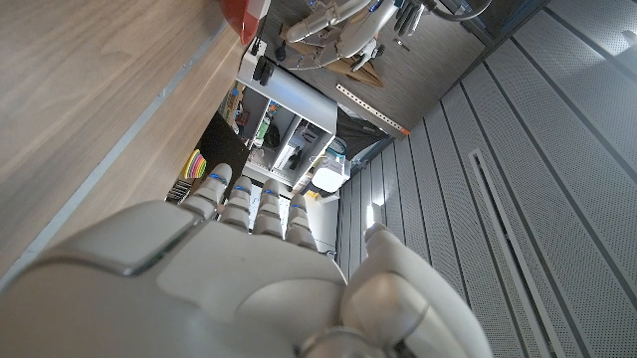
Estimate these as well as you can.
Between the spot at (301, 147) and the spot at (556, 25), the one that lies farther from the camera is the spot at (301, 147).
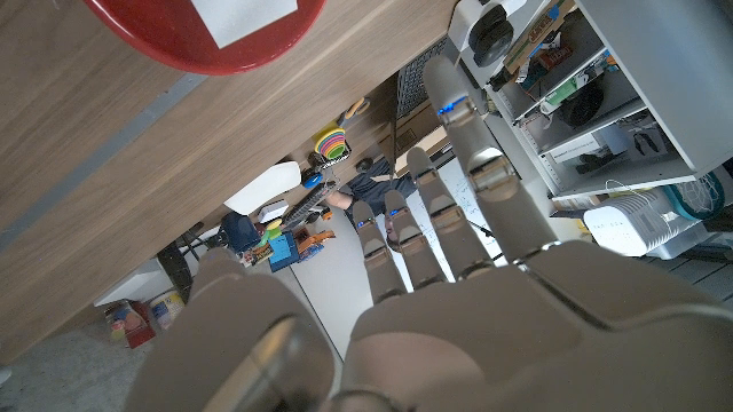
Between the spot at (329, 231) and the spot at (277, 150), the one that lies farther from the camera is the spot at (329, 231).
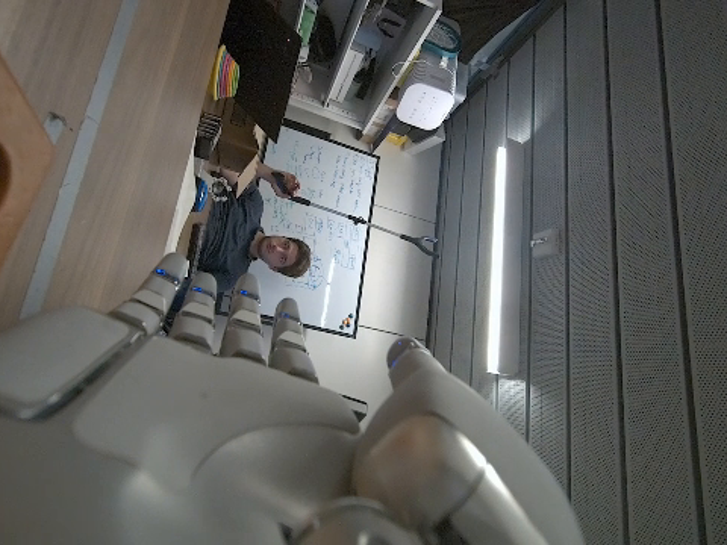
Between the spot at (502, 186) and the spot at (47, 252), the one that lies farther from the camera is the spot at (502, 186).
